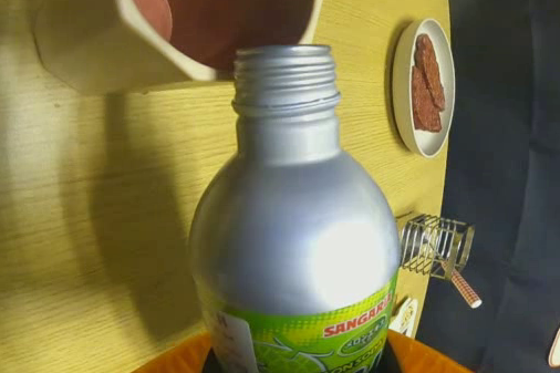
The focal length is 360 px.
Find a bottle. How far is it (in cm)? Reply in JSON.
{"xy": [291, 226], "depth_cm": 8.5}
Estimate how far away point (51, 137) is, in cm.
16.3
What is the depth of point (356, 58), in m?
0.353
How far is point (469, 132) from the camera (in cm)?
69.6
